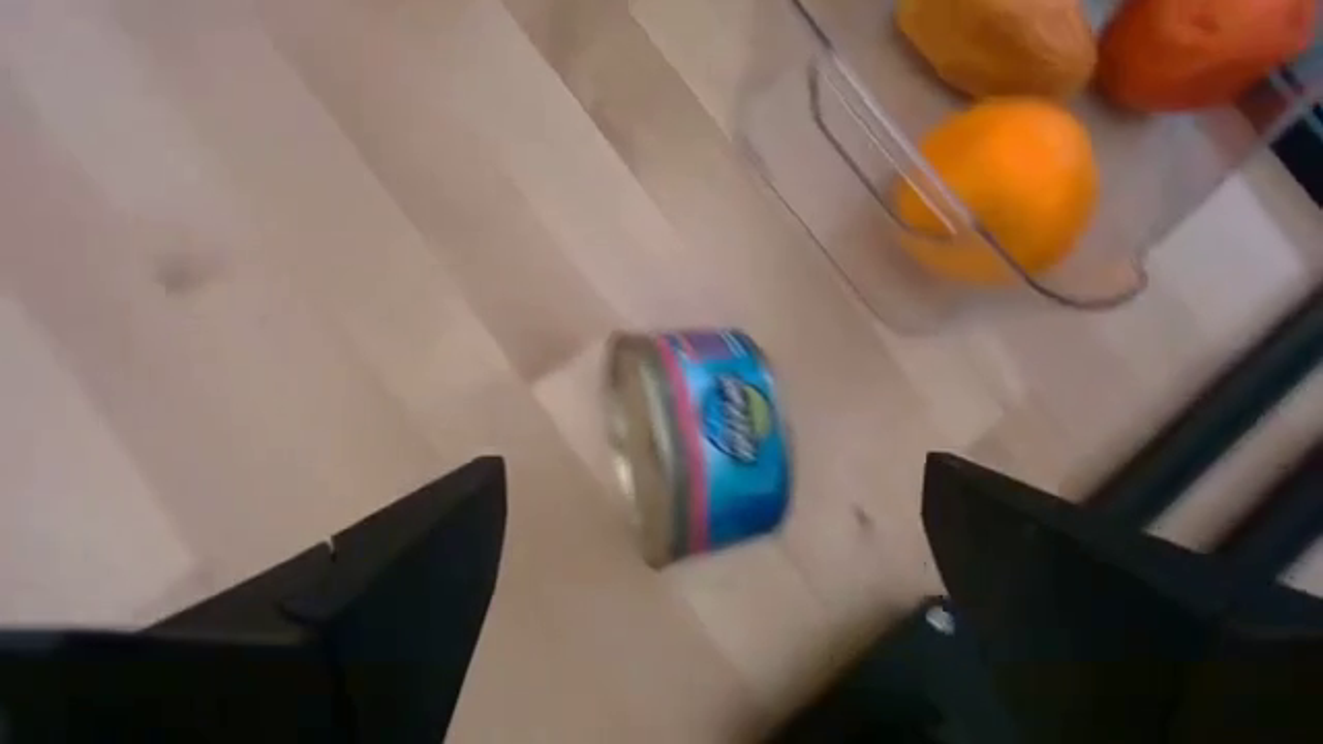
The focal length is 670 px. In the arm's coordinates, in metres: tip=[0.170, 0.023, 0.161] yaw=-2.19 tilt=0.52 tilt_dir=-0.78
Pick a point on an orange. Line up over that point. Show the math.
Orange: pixel (997, 182)
Going straight down, the gripper lands at: (663, 478)
Error right in the picture ≈ 0.135 m
Error up in the picture ≈ 0.114 m
Picture right, in the arm's axes = (cos(yaw), sin(yaw)) = (cos(-2.19), sin(-2.19)) = (-0.580, -0.814)
Picture up, in the arm's axes = (-sin(yaw), cos(yaw)) = (0.814, -0.580)
Move = error right × picture right + error up × picture up = 0.135 × (-0.580, -0.814) + 0.114 × (0.814, -0.580) = (0.014, -0.176) m
Goal = tip + move = (0.170, 0.023) + (0.014, -0.176) = (0.184, -0.153) m
Length of the move = √(0.014² + (-0.176)²) = 0.177 m
Lined up before the move (within 0.02 m)? 0.177 ≥ 0.02, so no
